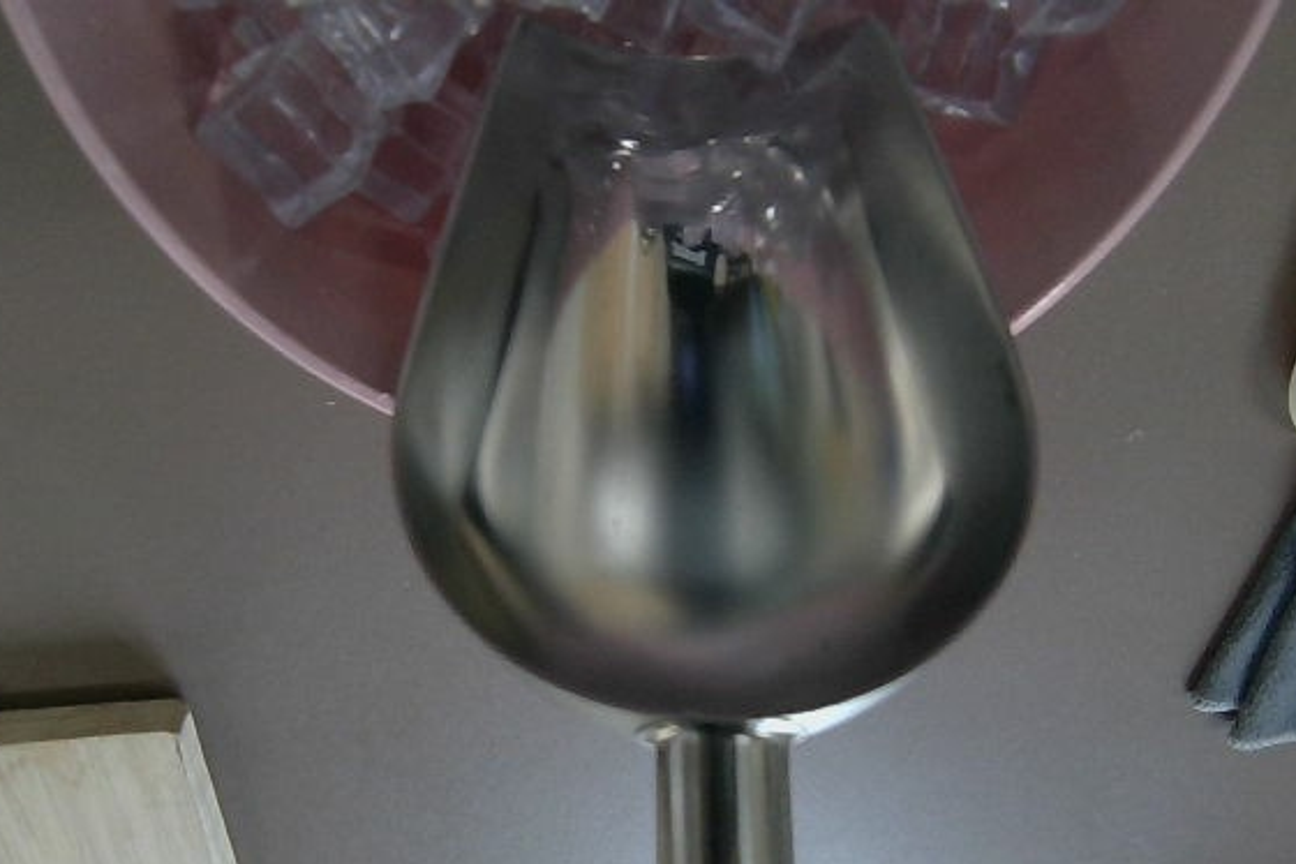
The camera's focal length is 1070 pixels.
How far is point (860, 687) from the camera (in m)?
0.121
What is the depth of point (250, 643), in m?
0.330
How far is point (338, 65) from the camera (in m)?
0.198
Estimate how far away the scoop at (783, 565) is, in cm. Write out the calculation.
Real span ≈ 7.3 cm
Edge pixels: (426, 565), (1006, 565)
Span in pixels = 1006 - 426 = 580 px
Depth = focal length * real span / span in pixels = 1070 * 7.3 / 580 = 13.5 cm
